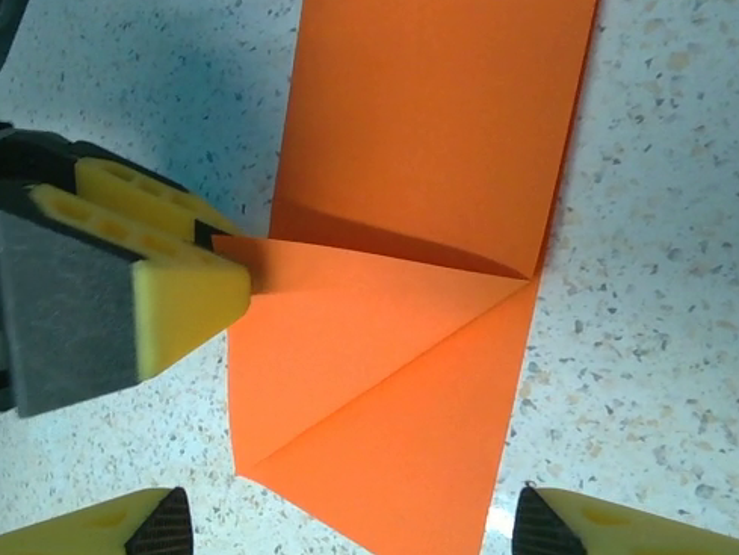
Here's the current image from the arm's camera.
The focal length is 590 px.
To line the gripper up with the thin bright orange paper sheet @ <380, 341>, it needs to move 1 centimetre right.
The distance between the lens and the thin bright orange paper sheet @ <380, 341> is 17 centimetres.
